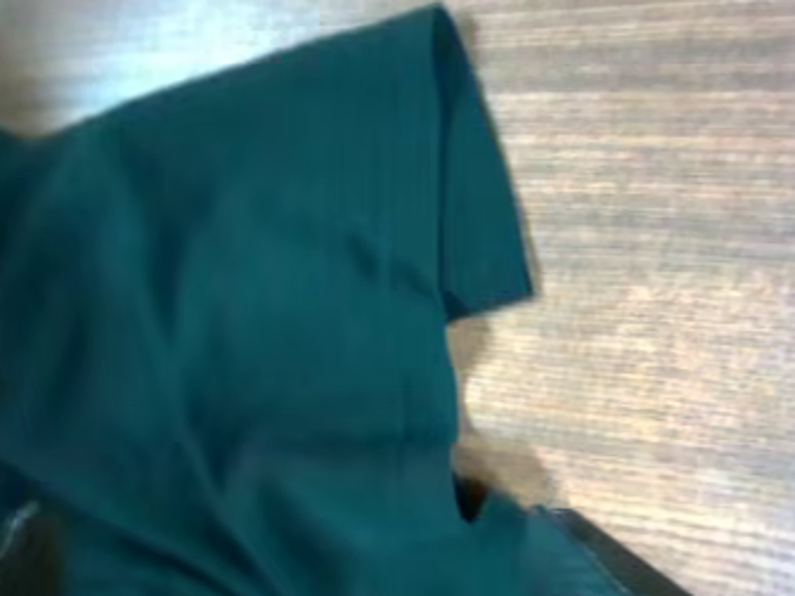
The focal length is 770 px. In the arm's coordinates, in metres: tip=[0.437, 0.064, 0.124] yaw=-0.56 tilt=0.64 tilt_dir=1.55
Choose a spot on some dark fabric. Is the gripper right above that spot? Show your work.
Dark fabric: pixel (100, 320)
Where the gripper would land: (480, 428)
Error right in the picture ≈ -0.127 m
Error up in the picture ≈ 0.031 m
Picture right, in the arm's axes = (cos(yaw), sin(yaw)) = (cos(-0.56), sin(-0.56)) = (0.847, -0.531)
Picture up, in the arm's axes = (-sin(yaw), cos(yaw)) = (0.531, 0.847)
Move = error right × picture right + error up × picture up = -0.127 × (0.847, -0.531) + 0.031 × (0.531, 0.847) = (-0.091, 0.094) m
New position = tip + move = (0.437, 0.064) + (-0.091, 0.094) = (0.346, 0.158) m
Length of the move = √((-0.091)² + 0.094²) = 0.131 m
Lined up (within 0.02 m)? 0.131 ≥ 0.02, so no
